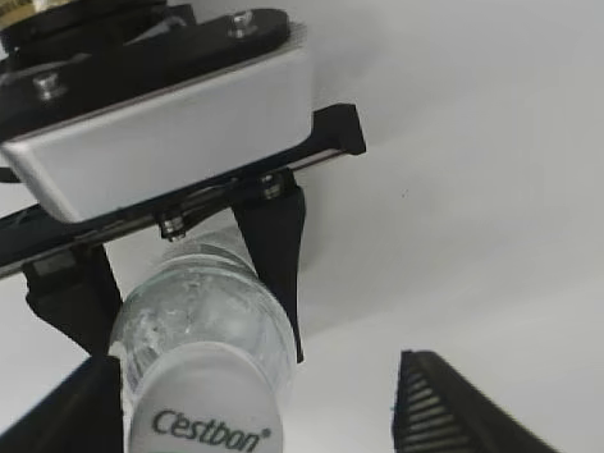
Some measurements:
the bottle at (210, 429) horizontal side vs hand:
left
